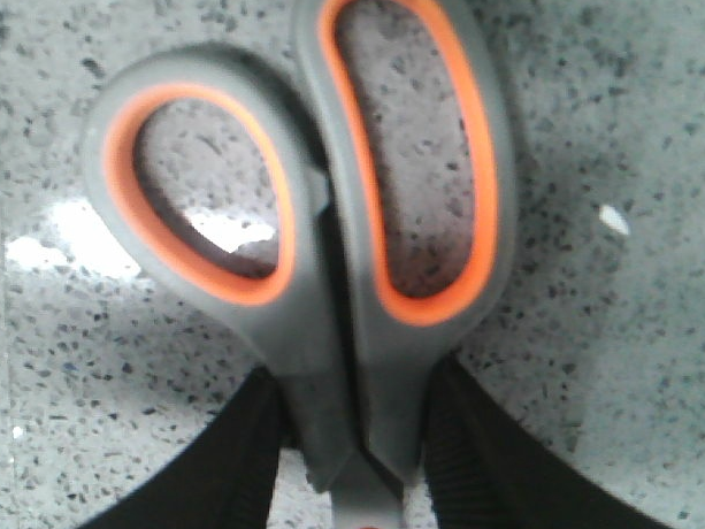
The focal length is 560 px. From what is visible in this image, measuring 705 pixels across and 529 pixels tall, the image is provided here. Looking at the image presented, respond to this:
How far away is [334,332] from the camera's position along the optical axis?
0.332 feet

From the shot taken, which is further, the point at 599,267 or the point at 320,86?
the point at 599,267

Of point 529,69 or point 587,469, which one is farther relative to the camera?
point 587,469

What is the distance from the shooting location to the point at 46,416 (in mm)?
120

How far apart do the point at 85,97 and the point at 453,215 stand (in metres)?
0.072

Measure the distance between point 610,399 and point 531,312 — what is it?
1.09 inches

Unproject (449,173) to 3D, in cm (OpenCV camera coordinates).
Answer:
(1.9, -1.8, 10.8)

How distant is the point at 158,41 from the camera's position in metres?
0.100

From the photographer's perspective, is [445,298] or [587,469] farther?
[587,469]

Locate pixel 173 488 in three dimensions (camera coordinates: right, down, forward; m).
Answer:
(-0.023, 0.028, 0.073)

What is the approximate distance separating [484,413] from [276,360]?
0.121ft

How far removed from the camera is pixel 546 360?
4.75 inches

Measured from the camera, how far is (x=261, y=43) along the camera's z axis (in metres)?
0.101

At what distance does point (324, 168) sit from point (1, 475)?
0.097m

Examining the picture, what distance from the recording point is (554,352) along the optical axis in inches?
4.73

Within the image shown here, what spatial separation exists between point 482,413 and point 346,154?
1.87 inches

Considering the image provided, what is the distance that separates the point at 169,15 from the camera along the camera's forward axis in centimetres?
9.9

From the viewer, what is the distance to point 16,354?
11.6 cm

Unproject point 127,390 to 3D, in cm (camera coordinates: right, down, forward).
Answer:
(-4.7, 2.6, 11.9)

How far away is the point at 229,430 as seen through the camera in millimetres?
87

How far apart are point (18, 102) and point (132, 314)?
0.144ft
